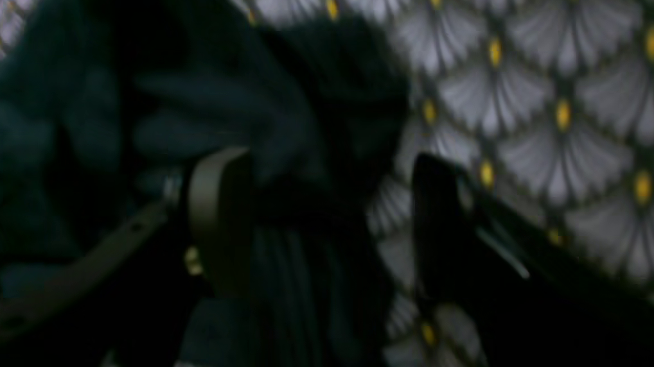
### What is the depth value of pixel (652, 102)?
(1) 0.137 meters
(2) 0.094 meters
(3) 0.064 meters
2

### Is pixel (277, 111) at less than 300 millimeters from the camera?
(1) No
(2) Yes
2

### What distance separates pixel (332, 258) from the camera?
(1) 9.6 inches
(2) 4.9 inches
2

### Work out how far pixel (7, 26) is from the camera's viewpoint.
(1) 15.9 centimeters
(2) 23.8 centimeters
2

